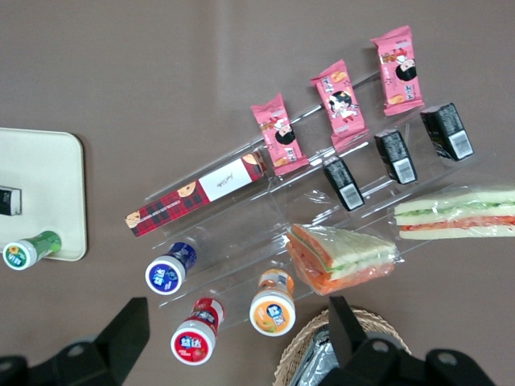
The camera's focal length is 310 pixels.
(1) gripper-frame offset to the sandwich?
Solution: Right 23.0cm, then up 0.7cm, then forward 19.4cm
